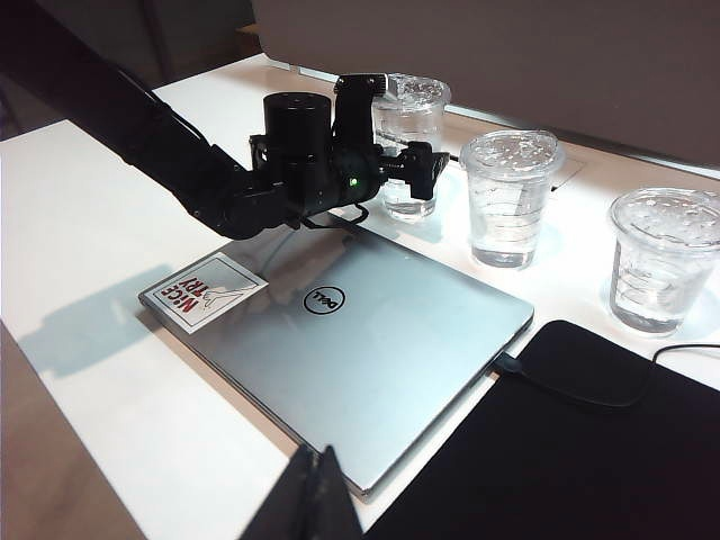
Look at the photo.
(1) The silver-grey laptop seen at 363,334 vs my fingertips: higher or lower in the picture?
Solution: The silver-grey laptop seen at 363,334 is higher in the picture.
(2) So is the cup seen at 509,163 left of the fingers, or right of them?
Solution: right
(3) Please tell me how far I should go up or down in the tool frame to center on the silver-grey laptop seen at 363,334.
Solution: You'd move 207 mm down.
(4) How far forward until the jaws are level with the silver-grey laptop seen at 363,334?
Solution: Roughly 295 mm ahead of the tips.
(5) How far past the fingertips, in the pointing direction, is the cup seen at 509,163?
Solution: Still 392 mm.
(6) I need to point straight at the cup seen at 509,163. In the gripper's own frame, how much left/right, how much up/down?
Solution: Move the gripper 132 mm right and 82 mm down.
